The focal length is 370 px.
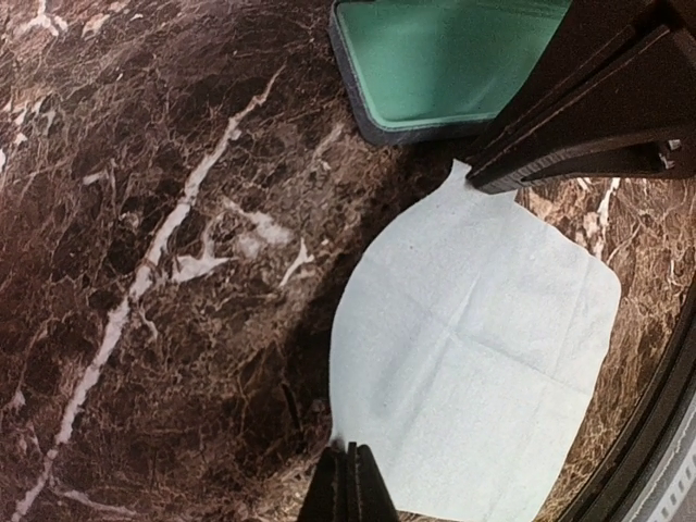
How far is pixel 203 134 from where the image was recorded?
0.420ft

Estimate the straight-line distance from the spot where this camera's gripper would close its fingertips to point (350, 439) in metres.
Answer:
0.026

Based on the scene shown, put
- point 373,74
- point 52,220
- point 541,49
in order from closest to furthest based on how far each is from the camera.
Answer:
point 52,220
point 373,74
point 541,49

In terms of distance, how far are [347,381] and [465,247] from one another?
0.209 feet

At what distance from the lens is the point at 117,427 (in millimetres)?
111

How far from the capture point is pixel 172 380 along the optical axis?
0.383 feet

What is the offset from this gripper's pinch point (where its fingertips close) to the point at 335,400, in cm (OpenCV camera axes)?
(-0.3, -0.8, 2.5)

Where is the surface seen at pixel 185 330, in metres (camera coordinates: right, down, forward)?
(-0.053, 0.023, 0.120)

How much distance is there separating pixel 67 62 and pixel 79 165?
0.187ft

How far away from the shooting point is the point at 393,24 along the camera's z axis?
0.144 meters

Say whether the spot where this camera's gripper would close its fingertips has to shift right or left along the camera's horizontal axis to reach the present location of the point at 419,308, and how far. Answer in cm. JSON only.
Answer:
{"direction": "right", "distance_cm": 2.6}

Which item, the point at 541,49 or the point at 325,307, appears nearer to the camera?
the point at 325,307

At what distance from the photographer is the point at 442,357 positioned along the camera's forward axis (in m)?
0.129

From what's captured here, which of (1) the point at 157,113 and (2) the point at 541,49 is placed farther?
(2) the point at 541,49

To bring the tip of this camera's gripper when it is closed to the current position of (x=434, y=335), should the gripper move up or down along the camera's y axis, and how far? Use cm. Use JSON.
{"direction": "up", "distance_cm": 2.8}

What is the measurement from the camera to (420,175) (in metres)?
0.140

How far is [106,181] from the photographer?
120mm

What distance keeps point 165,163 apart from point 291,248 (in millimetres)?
57

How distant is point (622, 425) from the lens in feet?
0.478

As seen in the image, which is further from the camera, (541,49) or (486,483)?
(541,49)

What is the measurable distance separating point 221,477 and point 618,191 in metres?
0.230

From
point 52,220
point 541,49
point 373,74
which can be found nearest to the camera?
point 52,220

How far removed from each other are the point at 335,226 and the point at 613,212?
14.8 centimetres

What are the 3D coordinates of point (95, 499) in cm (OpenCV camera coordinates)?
(-9.6, 9.3, 10.4)

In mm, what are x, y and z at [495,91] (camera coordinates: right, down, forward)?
(73, -79, 150)

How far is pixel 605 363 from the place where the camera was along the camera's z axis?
5.76 inches

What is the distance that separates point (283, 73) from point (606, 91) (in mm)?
117
